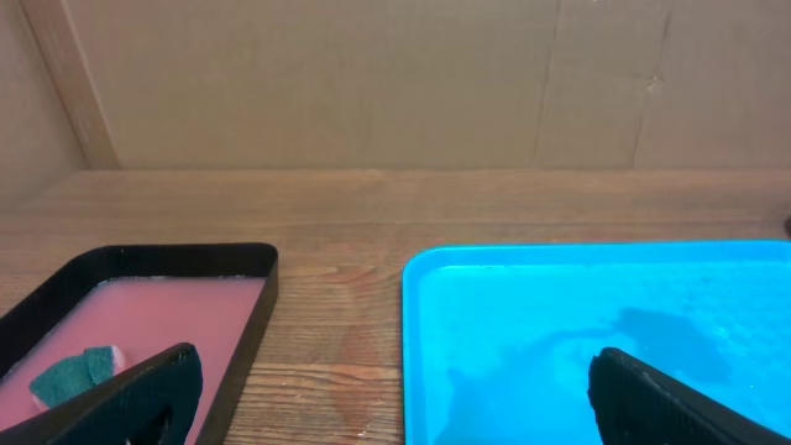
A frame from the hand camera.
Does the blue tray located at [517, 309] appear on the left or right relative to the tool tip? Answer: right
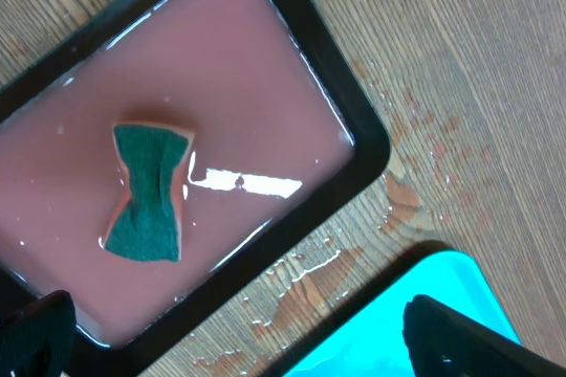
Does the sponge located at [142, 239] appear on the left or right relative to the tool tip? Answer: left
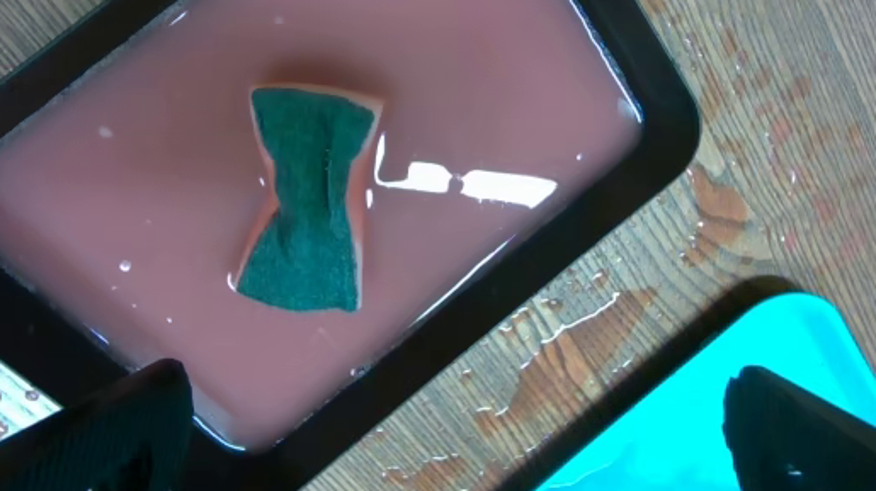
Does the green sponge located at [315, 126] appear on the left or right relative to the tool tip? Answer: left
